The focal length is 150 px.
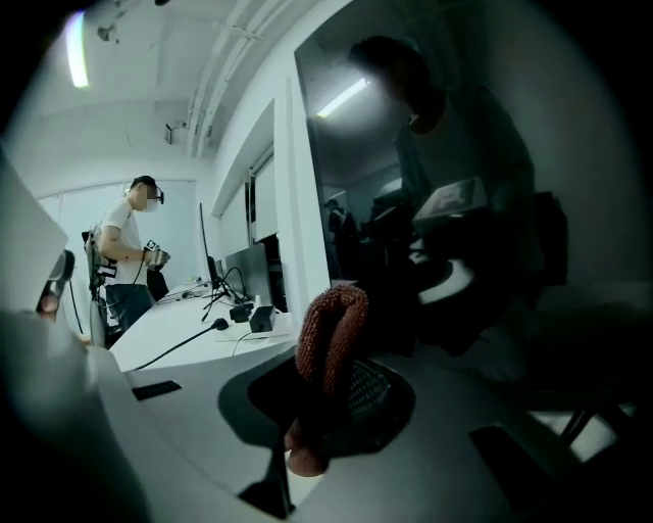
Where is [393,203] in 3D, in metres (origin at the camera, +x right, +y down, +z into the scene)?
(0.040, -0.033, 0.078)

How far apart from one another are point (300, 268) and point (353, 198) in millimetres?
436

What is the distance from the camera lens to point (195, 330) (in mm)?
396

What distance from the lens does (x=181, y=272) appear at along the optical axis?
6.185ft

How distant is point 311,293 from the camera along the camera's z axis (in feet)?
1.674

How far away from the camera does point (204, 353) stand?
0.926ft

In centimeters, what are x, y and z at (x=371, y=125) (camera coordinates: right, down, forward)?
(3.1, -8.5, 7.4)

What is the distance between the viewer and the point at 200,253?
2.084m

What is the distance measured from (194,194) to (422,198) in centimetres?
303.0

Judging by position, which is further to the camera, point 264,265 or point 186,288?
point 186,288

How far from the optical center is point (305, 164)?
0.466 metres

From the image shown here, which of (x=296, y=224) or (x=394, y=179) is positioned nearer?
(x=394, y=179)

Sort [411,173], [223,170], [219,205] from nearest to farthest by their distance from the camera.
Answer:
[411,173]
[223,170]
[219,205]

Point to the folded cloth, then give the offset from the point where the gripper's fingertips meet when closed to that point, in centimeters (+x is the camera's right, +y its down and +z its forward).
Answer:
[329, 343], offset (1.0, -1.3, -3.5)

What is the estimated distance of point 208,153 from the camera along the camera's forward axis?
1981mm

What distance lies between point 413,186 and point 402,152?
0.80 inches

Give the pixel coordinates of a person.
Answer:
[128, 267]

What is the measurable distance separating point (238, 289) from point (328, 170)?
91.8 centimetres

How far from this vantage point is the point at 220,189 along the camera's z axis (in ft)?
4.693
